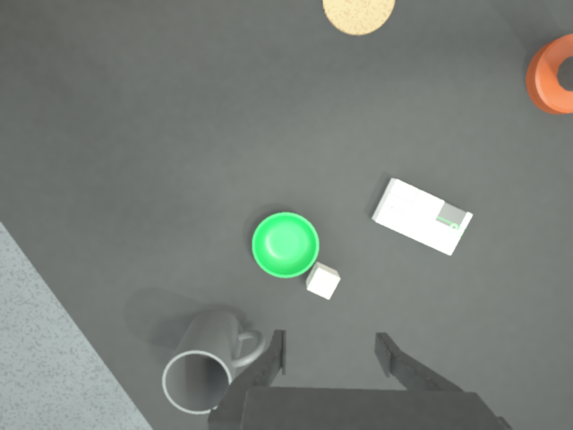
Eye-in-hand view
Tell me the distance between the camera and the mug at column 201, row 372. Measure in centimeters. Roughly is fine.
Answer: The depth is 47 cm.
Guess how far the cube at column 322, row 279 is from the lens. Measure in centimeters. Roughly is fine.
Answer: 45 cm.
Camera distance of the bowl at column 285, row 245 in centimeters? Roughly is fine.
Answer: 48 cm, roughly.
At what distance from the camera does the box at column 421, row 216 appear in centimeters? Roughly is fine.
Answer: The depth is 45 cm.
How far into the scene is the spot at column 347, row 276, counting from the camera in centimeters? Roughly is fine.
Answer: It's 49 cm away.
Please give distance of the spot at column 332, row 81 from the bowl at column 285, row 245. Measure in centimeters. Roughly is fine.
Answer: Somewhere around 21 cm.
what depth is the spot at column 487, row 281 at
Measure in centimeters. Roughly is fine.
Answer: 49 cm.
